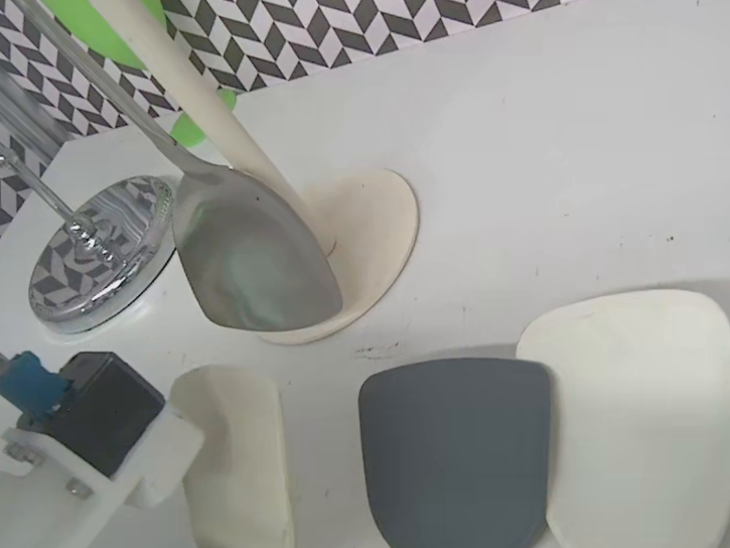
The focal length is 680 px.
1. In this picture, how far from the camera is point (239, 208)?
Its depth is about 0.373 m.
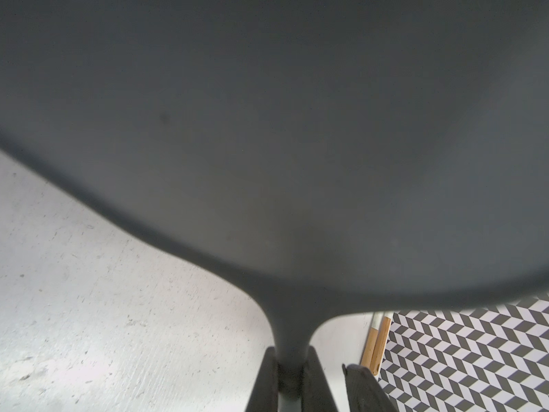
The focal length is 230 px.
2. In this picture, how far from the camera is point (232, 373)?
Its depth is about 0.250 m.
